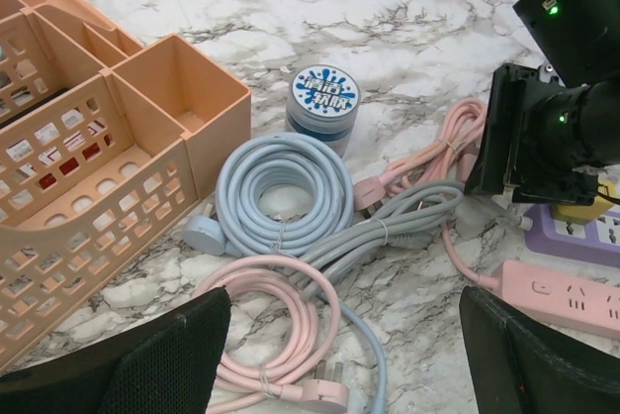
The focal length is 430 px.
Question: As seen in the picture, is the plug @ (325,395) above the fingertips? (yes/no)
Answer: no

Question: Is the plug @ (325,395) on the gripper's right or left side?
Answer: left

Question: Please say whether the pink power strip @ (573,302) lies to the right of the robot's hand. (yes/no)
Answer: yes

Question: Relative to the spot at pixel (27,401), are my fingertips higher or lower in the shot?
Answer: higher

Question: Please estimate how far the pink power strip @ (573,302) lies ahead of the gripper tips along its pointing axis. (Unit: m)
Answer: 0.126 m

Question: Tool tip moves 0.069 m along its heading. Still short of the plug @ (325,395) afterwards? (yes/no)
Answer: no

